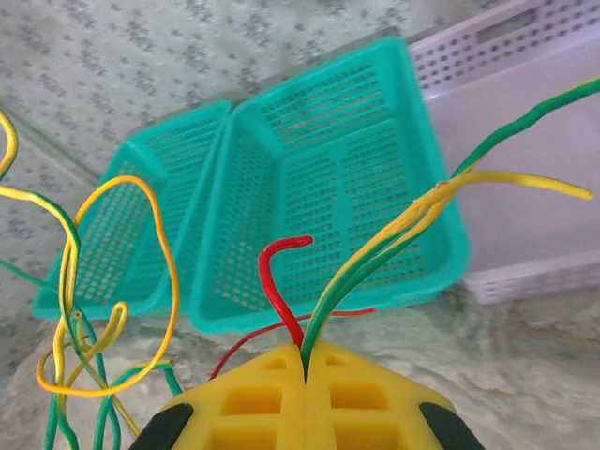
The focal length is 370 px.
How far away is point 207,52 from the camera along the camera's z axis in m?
0.556

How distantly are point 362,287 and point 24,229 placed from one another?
0.697 meters

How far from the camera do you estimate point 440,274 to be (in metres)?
0.265

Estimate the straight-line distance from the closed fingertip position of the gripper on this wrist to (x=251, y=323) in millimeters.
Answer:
234

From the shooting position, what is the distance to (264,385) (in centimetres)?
7.2

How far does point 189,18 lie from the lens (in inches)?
20.29

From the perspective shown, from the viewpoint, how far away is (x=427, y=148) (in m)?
0.330

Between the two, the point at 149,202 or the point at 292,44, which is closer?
the point at 292,44

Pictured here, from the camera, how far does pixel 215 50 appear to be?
551 mm

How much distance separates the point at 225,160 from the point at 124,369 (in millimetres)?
322

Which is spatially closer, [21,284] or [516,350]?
[516,350]

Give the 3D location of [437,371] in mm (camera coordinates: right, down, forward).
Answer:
(121, 131, 325)

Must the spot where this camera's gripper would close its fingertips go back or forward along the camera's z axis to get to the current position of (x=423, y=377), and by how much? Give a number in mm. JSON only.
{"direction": "forward", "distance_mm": 235}

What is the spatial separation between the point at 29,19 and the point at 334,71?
1.554 feet

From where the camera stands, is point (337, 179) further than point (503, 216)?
Yes

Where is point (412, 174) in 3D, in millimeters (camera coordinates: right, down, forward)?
(137, -62, 449)

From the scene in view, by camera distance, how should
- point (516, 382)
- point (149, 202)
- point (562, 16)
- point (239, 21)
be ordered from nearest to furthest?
point (516, 382) < point (562, 16) < point (239, 21) < point (149, 202)

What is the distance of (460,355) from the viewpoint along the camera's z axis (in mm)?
323

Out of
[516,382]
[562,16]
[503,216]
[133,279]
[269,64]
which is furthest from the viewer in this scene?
[133,279]

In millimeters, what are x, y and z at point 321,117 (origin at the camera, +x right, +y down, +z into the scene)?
(29, -158, 536)

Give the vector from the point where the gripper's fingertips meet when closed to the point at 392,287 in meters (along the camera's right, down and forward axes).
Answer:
(0.069, 0.012, 0.188)

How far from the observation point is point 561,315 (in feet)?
0.999

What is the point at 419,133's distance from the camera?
35.2 cm

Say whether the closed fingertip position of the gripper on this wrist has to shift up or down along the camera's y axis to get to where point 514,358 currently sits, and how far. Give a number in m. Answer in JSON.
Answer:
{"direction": "down", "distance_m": 0.076}

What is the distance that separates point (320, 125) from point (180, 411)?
1.698ft

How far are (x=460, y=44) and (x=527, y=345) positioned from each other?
0.360 m

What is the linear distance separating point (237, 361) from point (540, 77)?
50.0cm
